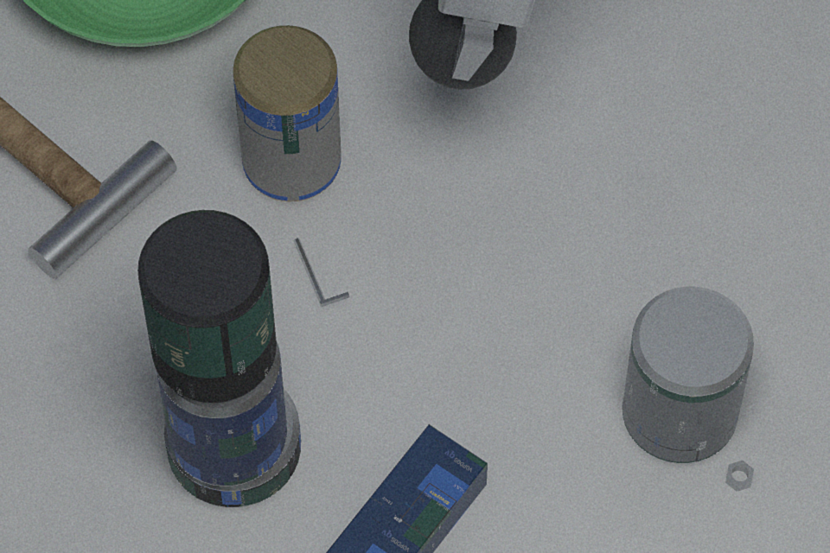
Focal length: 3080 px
How far does the nut seen at 743,468 sit from the hammer seen at 80,189? Answer in meters.
=> 0.47
Where along the depth axis is the hammer seen at 80,189, counting from the camera? Answer in meters.
=> 2.02
what is distance of the hex key seen at 314,279 to the camera
Answer in meters.
=> 2.01
How far from the hex key seen at 314,279 is the surface at 282,443? Answer in meters.
=> 0.15
Where along the depth axis is the nut seen at 743,468, counting from the camera? Answer in meters.
=> 1.95
